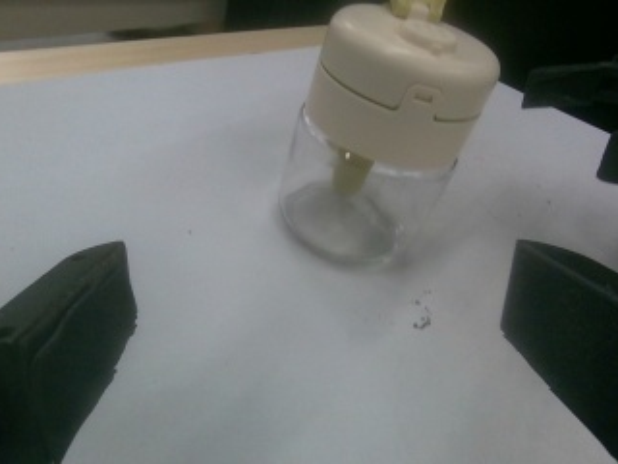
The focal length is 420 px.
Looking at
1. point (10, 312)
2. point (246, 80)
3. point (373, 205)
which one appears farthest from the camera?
point (246, 80)

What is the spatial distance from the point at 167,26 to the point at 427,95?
5.374ft

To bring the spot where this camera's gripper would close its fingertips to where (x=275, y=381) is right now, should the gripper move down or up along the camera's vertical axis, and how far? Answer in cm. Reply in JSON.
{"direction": "down", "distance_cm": 5.6}

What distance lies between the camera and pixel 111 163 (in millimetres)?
250

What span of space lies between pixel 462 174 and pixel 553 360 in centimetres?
28.8

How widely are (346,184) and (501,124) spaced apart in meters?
0.32

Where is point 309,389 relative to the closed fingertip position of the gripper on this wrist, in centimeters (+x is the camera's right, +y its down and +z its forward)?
(0.0, 6.0, 6.5)

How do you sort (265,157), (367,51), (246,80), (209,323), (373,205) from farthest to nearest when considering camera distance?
(246,80), (265,157), (373,205), (209,323), (367,51)

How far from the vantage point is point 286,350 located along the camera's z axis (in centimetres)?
19.0

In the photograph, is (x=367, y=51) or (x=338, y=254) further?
(x=338, y=254)

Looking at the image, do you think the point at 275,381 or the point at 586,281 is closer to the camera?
the point at 586,281

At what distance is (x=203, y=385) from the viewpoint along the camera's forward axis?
16.7cm

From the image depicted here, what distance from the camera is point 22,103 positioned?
26.9cm

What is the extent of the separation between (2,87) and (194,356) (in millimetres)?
248

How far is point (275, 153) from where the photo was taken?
30.3 cm

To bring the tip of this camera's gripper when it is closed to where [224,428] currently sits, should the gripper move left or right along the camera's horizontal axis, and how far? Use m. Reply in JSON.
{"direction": "left", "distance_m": 0.033}

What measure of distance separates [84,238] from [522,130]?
43.1 centimetres

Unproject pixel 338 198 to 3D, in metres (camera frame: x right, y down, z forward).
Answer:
(0.014, -0.017, 0.209)

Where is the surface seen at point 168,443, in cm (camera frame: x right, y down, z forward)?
(-5.1, 7.7, 14.8)

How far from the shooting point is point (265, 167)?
288 millimetres

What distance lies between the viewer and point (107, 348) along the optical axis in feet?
0.25

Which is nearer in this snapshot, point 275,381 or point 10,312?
point 10,312

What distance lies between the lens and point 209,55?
45.0 cm

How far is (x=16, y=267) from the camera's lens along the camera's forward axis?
18.1 centimetres

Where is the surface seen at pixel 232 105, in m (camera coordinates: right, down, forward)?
(-0.063, -0.103, 0.339)

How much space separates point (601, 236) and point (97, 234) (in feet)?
1.16

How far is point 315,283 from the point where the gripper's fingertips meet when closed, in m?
0.11
